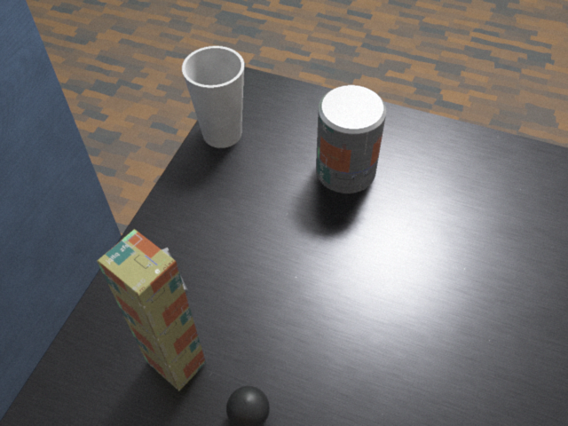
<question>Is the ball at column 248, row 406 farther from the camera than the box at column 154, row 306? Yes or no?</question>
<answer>Yes.</answer>
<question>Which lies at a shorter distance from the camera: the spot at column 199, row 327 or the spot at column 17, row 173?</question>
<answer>spot at column 199, row 327</answer>
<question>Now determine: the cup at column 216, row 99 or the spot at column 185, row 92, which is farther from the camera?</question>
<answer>spot at column 185, row 92</answer>
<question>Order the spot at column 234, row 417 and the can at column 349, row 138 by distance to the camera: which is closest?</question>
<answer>spot at column 234, row 417</answer>
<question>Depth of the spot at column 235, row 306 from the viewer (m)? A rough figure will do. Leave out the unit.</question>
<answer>0.65</answer>
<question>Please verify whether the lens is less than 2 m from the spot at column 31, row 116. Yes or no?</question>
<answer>Yes.</answer>
